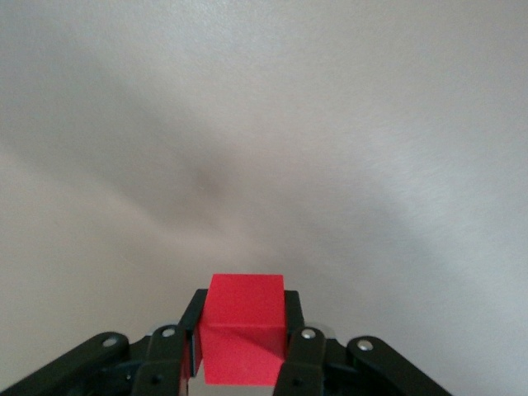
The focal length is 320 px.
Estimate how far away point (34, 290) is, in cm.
24.5
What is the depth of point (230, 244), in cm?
23.4
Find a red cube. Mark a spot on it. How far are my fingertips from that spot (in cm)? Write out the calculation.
Where the fingertips would meet: at (246, 322), depth ≈ 16.4 cm
Red cube: at (243, 326), depth ≈ 12.3 cm
Forward = object depth - fingertip depth = 12.3 - 16.4 = -4.1 cm
Right of the fingertips ≈ 0.2 cm
Down from the fingertips ≈ -1.4 cm
Total distance = √(forward² + right² + down²) = √((-4.1)² + 0.2² + (-1.4)²) = 4.3 cm
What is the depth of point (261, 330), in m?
0.123
